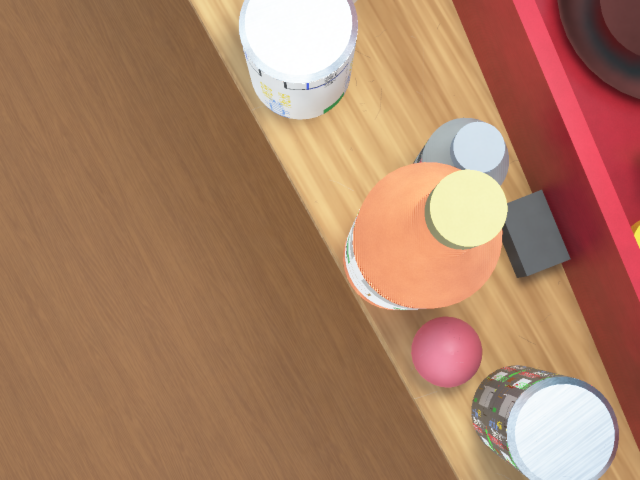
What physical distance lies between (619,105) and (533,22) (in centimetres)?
15.1

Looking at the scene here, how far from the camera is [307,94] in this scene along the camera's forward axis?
57.1cm

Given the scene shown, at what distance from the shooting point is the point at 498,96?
0.634 m

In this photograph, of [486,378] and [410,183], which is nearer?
[410,183]

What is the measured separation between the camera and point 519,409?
20.11 inches

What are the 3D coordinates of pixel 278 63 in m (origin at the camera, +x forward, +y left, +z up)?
(0.538, 0.025, 0.108)

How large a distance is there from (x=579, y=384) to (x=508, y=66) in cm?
21.5

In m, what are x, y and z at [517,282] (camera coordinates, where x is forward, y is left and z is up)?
(0.638, -0.144, -0.031)

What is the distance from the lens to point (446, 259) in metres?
0.402

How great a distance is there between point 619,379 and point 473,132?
0.734 ft

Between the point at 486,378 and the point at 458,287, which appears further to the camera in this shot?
the point at 486,378

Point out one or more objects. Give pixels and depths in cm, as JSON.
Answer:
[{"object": "can", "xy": [546, 423], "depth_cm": 51.0}, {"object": "bottle", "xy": [425, 237], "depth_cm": 37.4}]

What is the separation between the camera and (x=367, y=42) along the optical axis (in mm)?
653

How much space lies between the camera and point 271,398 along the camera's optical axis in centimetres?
137.4

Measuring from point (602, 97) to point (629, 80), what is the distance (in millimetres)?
23

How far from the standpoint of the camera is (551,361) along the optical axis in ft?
2.080

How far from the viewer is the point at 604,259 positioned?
0.549 meters

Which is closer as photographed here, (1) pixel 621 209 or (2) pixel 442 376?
(1) pixel 621 209
